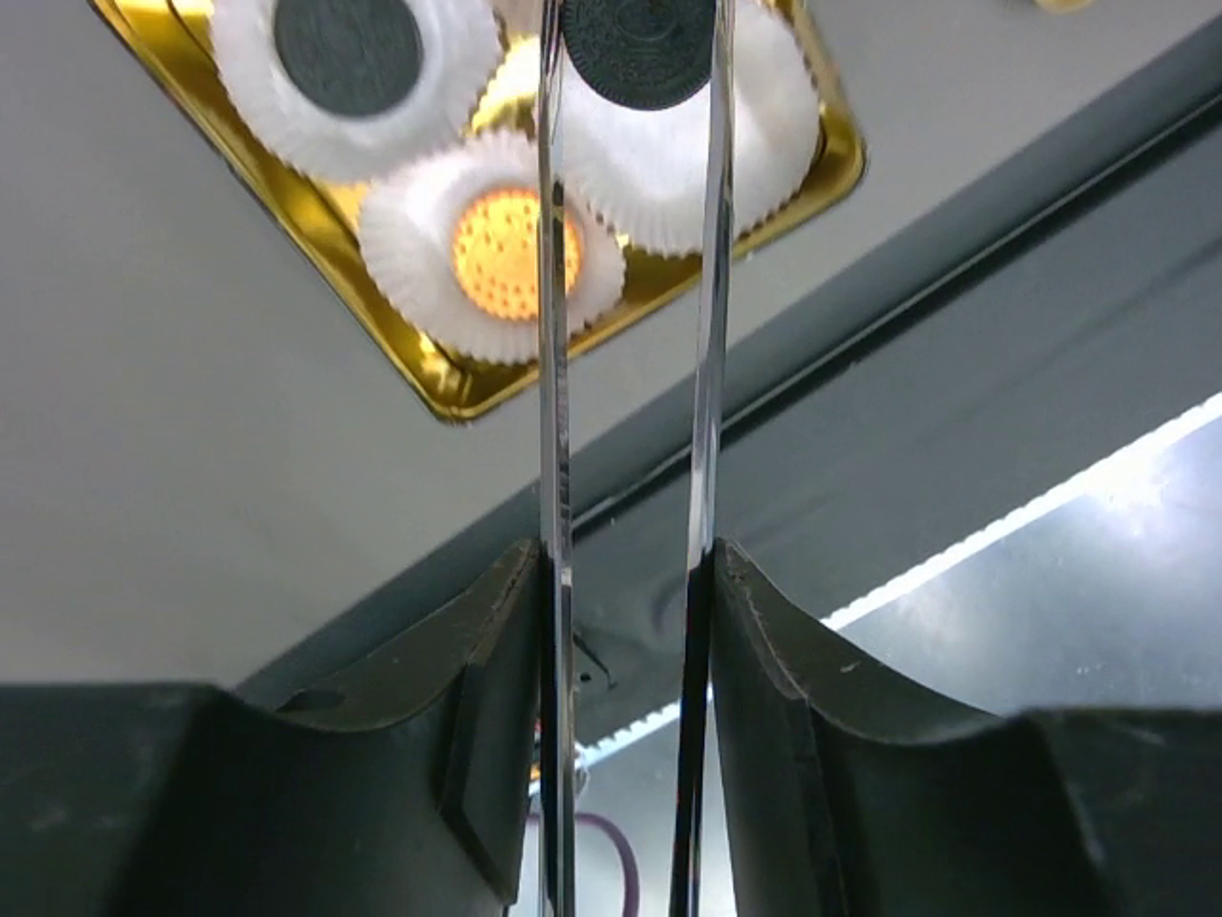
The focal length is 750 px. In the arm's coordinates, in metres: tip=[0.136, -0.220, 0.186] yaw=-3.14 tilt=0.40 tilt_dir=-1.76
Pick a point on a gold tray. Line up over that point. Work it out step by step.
Gold tray: pixel (163, 33)
Spot straight below the gripper: (599, 335)
Error right in the image ≈ -0.126 m
Error up in the image ≈ 0.098 m
Image right, in the arm's axes = (cos(yaw), sin(yaw)) = (cos(-3.14), sin(-3.14)) = (-1.000, -0.002)
Image up, in the arm's axes = (-sin(yaw), cos(yaw)) = (0.002, -1.000)
Move = error right × image right + error up × image up = -0.126 × (-1.000, -0.002) + 0.098 × (0.002, -1.000) = (0.126, -0.098) m
New position = tip + move = (0.136, -0.220) + (0.126, -0.098) = (0.262, -0.318) m
Length of the move = √(0.126² + (-0.098)²) = 0.160 m
Lined up already (within 0.02 m)? 0.160 ≥ 0.02, so no
